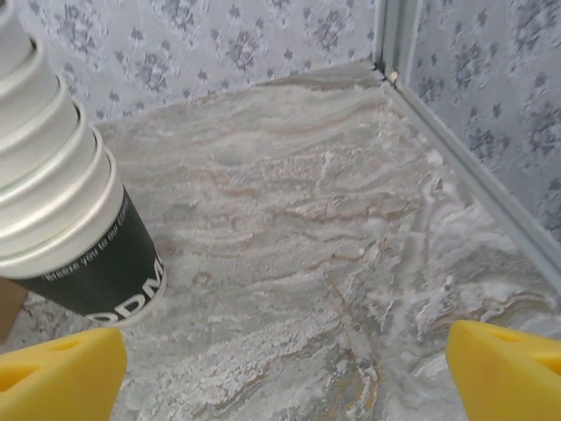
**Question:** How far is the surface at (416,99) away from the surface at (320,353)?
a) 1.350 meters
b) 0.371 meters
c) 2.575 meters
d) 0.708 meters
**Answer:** b

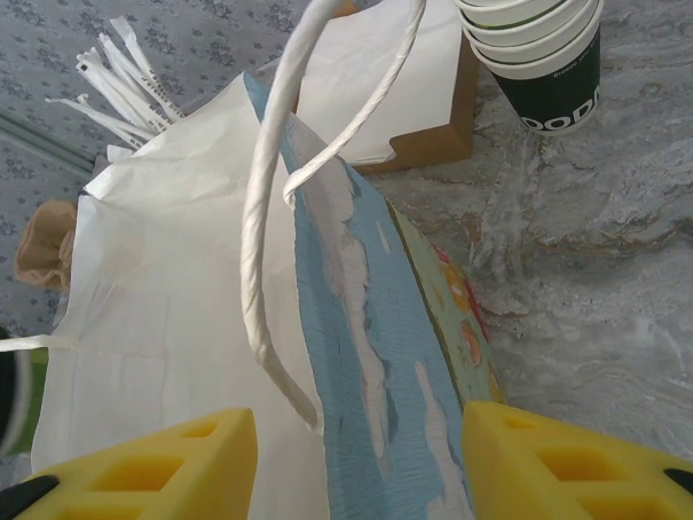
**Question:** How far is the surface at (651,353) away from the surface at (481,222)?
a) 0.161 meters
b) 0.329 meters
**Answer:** a

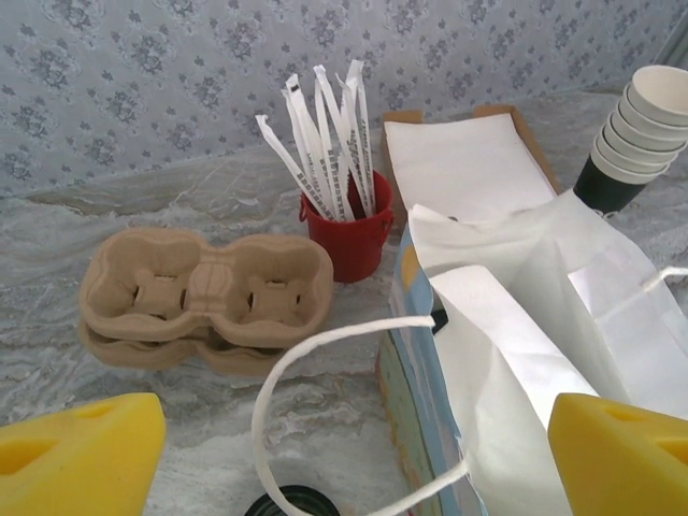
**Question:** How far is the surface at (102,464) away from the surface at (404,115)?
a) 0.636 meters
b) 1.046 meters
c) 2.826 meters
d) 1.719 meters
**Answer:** a

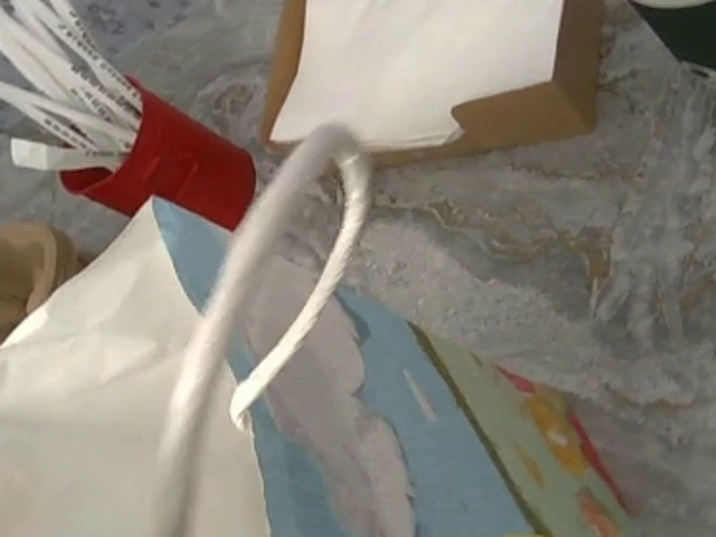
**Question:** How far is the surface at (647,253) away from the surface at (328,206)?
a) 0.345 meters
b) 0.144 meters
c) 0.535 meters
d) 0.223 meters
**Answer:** d

